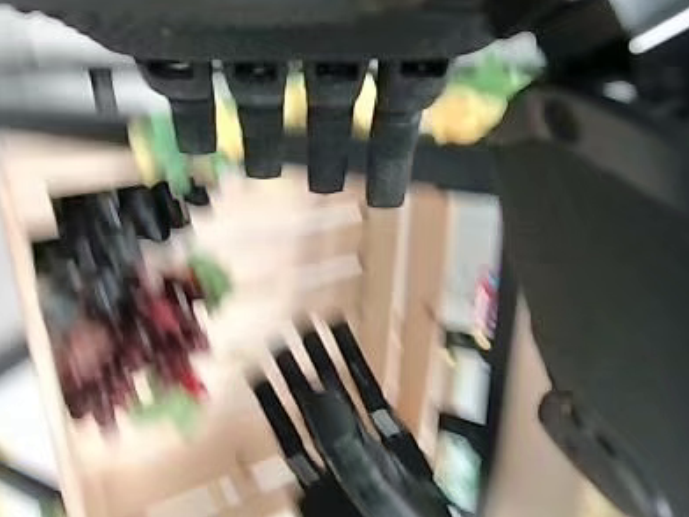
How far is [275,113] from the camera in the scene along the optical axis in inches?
5.33

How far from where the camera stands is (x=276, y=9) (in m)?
0.06

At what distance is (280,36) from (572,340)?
0.07 meters

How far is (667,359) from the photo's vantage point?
7.7 centimetres

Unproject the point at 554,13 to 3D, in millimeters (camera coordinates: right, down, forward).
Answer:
(24, -28, 62)

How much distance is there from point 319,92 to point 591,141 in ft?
0.22

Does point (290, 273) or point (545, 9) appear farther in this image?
point (290, 273)

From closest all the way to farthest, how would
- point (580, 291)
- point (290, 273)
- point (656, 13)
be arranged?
point (656, 13), point (580, 291), point (290, 273)

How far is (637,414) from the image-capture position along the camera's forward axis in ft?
0.29

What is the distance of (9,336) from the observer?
764mm

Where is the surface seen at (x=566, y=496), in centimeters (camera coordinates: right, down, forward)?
(11.2, 12.1, 29.6)

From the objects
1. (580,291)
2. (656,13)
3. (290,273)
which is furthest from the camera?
(290,273)

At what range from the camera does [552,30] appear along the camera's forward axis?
64mm

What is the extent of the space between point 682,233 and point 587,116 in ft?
0.06

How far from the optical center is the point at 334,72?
0.361 ft

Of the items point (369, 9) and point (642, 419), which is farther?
point (642, 419)

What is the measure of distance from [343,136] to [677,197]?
0.313ft

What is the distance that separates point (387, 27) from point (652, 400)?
6.6cm

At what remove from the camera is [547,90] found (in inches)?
2.60

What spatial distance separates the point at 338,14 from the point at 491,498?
0.34 meters

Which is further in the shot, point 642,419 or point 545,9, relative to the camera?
point 642,419

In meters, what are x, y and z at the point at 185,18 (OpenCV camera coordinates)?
(-0.020, -0.030, 0.063)

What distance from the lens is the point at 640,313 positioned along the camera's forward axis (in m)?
0.08
